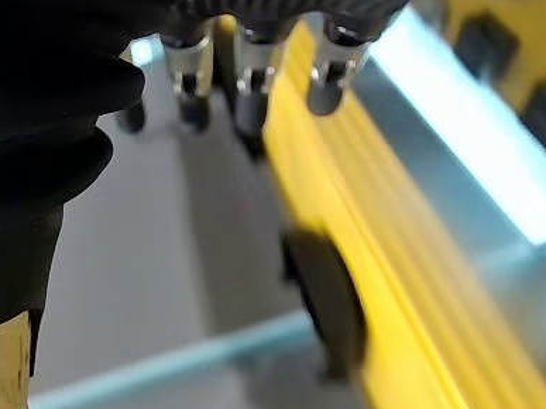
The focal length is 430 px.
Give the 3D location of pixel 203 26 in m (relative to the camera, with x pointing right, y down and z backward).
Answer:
(-0.020, -0.052, -0.122)

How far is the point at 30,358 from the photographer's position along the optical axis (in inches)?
3.32

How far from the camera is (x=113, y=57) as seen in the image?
62 mm

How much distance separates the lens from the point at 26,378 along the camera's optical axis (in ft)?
0.273

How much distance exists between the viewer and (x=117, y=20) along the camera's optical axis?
57 millimetres

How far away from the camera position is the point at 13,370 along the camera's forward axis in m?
0.076

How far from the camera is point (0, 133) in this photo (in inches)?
1.94

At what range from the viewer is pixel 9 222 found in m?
0.057

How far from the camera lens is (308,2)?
9.4cm

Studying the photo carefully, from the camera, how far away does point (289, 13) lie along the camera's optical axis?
0.096m
